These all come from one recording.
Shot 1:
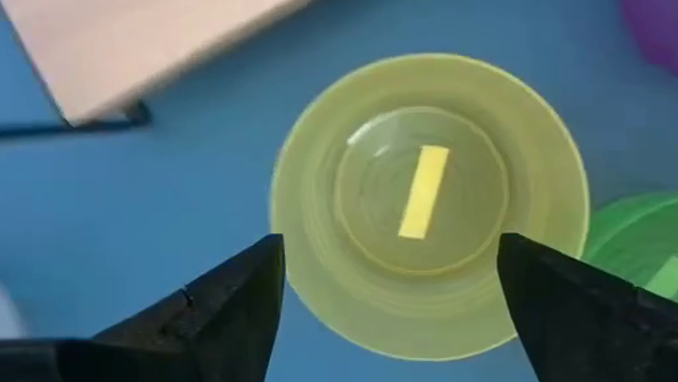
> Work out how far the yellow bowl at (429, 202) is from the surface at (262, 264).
13.2 centimetres
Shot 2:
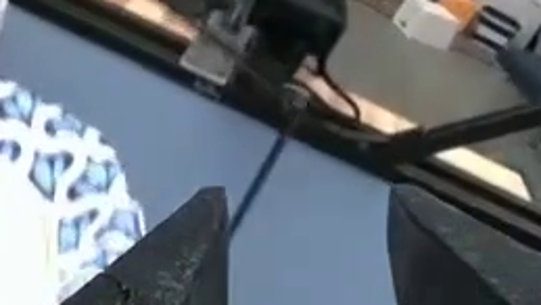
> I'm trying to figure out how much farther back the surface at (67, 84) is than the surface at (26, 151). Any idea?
25.1 centimetres
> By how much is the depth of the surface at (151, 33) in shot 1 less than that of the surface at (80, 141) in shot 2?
15.6 centimetres
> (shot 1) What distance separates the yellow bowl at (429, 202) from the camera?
20.6 centimetres
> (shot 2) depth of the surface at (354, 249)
57.7 centimetres
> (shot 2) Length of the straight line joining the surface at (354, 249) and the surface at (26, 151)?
32.1 centimetres
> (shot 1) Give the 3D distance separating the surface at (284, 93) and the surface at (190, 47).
5.4 centimetres
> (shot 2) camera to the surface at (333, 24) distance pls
64.6 centimetres
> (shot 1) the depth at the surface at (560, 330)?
7.9 centimetres
